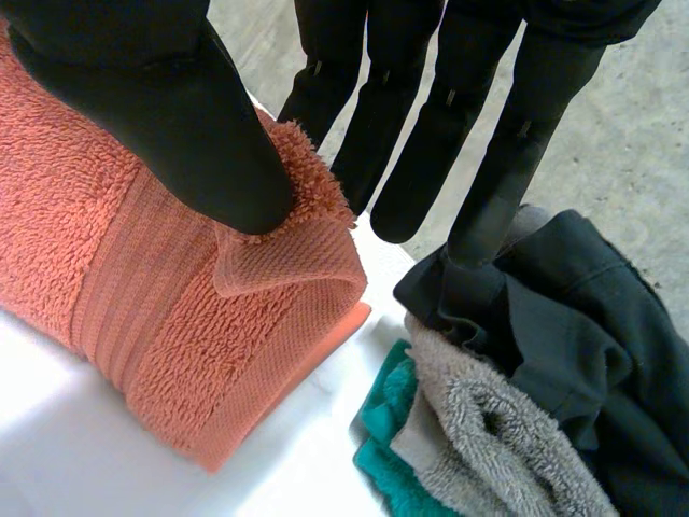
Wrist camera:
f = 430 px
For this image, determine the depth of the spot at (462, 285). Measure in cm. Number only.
25.2

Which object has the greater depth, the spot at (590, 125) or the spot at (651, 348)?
spot at (590, 125)

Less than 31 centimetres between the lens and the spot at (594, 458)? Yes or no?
Yes

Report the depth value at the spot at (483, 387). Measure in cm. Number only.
18.7

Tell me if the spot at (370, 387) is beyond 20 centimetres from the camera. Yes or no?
Yes

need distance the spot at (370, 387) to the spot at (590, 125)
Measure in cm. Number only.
44.8

